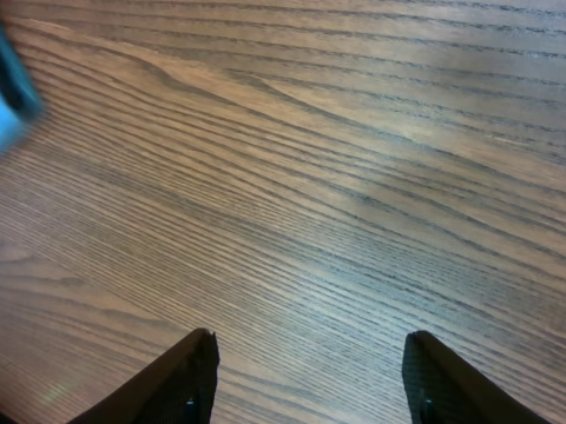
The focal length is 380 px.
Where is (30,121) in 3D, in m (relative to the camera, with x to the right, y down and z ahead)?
(-0.162, -0.058, 0.255)

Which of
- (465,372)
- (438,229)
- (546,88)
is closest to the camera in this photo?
(465,372)

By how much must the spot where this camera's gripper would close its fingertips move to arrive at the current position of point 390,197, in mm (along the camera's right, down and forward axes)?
(42, -41, 75)

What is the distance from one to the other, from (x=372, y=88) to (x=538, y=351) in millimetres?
137

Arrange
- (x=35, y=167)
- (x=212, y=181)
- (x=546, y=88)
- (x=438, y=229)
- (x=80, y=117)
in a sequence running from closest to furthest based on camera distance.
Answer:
(x=546, y=88), (x=438, y=229), (x=212, y=181), (x=80, y=117), (x=35, y=167)

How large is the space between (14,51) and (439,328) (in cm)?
29.1

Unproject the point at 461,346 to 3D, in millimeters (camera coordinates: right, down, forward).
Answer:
(85, 64, 175)

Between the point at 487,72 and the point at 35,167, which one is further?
the point at 35,167

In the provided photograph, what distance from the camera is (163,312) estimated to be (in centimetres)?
25.5

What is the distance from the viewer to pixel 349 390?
210mm

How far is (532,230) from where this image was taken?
14.8cm

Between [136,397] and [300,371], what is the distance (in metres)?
0.17

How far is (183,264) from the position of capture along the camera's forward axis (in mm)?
235

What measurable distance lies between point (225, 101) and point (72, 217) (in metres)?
0.15

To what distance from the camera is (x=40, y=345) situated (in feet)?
1.08

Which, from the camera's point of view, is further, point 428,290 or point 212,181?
point 212,181

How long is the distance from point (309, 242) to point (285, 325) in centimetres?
5.4

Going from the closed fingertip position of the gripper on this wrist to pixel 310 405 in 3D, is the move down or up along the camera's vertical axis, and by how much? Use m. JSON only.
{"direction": "down", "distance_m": 0.080}

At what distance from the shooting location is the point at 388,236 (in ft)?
0.57

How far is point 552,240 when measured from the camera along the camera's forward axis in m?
0.15

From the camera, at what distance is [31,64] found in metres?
0.24

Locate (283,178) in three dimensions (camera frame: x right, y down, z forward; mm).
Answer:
(1, -17, 190)

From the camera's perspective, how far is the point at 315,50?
16.5 cm

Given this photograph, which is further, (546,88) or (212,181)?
(212,181)

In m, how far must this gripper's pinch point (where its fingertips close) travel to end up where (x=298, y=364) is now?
0.14

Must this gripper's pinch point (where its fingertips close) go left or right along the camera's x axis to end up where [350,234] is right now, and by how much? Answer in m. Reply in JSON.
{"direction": "right", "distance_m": 0.027}

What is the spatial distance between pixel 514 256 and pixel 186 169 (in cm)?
16.6
